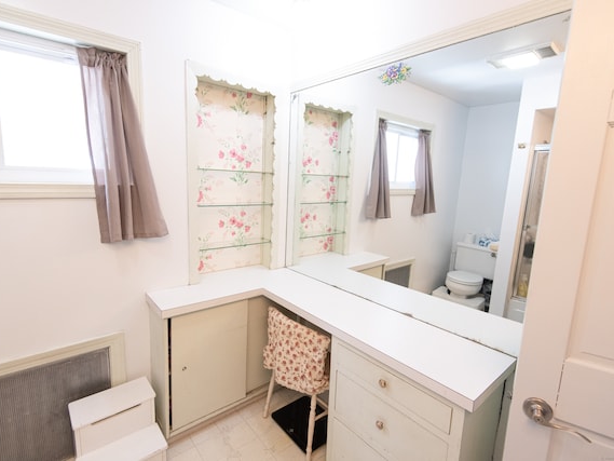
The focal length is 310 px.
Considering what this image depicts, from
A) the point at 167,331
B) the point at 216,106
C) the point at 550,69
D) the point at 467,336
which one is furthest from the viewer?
the point at 216,106

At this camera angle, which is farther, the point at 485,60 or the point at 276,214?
the point at 276,214

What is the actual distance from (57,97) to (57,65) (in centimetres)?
15

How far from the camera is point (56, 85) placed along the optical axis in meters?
1.44

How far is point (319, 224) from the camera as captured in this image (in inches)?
89.7

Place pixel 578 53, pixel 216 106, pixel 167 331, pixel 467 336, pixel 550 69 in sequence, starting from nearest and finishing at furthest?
pixel 578 53
pixel 550 69
pixel 467 336
pixel 167 331
pixel 216 106

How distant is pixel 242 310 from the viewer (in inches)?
73.1

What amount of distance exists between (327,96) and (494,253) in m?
1.37

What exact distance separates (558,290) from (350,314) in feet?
3.06

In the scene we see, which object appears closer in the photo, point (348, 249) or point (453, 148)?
point (453, 148)

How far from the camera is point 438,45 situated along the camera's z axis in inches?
54.7

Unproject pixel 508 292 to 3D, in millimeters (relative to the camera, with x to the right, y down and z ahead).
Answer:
(835, 256, 1316)

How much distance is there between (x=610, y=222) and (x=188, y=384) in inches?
74.8

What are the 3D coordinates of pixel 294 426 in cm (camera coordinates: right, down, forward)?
(-8, 119, 187)

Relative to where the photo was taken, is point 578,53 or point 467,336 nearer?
point 578,53

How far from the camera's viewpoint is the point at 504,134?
1288mm

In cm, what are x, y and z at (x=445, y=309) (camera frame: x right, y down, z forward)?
(67, 38, 153)

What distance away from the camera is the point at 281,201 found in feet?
7.31

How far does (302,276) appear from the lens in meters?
2.15

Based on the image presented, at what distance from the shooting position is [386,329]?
4.66 feet

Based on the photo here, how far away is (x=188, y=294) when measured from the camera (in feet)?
5.72

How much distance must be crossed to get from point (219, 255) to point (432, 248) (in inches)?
52.9

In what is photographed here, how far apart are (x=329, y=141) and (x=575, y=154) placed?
5.13 feet
